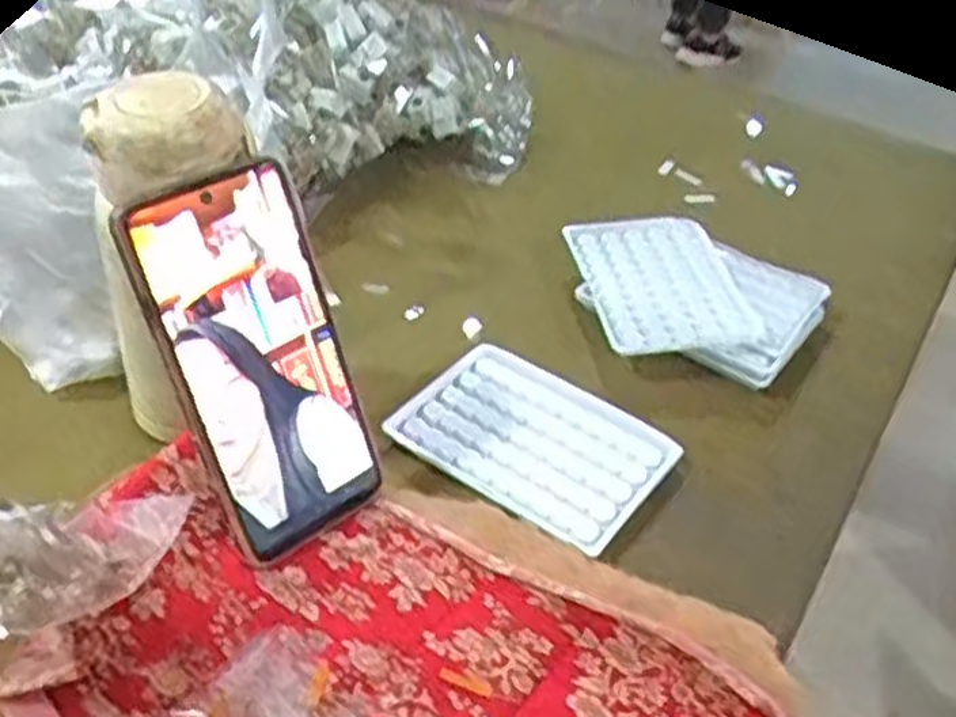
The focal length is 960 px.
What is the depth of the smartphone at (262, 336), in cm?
41.3
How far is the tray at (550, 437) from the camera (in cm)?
50.2
